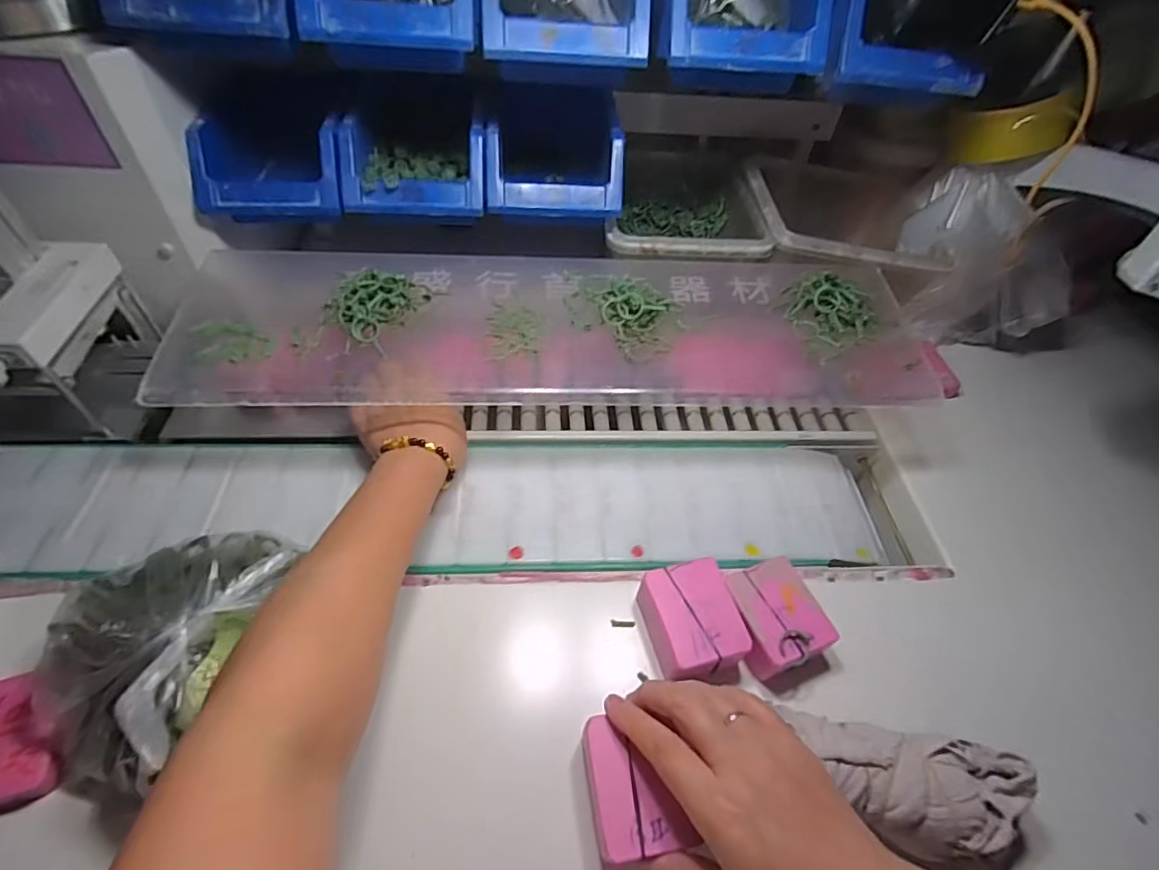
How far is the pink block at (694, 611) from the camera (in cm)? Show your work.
Opposite edges: (663, 568), (706, 678)
Real size ≈ 8.4 cm
Size in the image = √((706 − 663)² + (678 − 568)²) = 118 px
Focal length ≈ 550 px
Depth = focal length × real size ÷ size in the image = 550 × 8.4 ÷ 118 = 39.2 cm
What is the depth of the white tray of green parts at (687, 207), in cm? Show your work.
Opposite edges: (605, 237), (775, 242)
Real size ≈ 18.6 cm
Size in the image = √((775 − 605)² + (242 − 237)²) = 170 px
Depth = focal length × real size ÷ size in the image = 550 × 18.6 ÷ 170 = 60.2 cm
